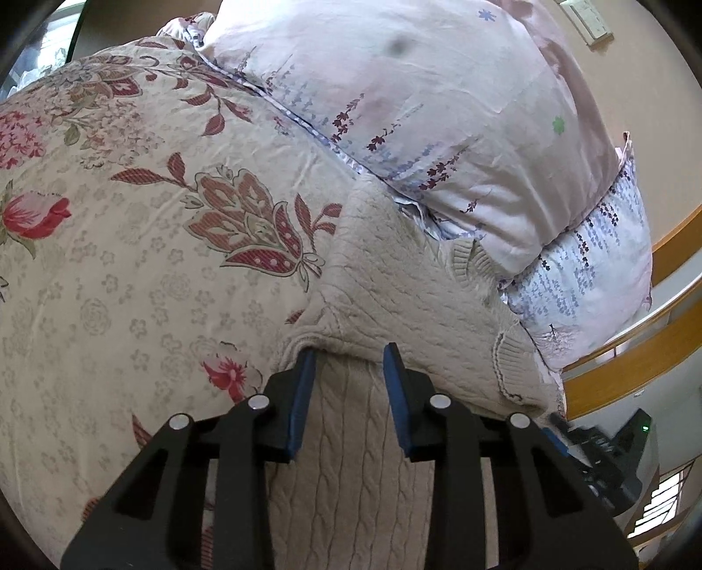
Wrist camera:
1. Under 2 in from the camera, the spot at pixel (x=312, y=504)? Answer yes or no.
no
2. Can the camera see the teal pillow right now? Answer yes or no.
no
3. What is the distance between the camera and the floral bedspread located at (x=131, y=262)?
~3.4 in
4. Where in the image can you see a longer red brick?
longer red brick not found
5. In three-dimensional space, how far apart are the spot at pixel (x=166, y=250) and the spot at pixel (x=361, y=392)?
~4.6 in
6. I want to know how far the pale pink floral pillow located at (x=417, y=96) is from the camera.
~7.2 in
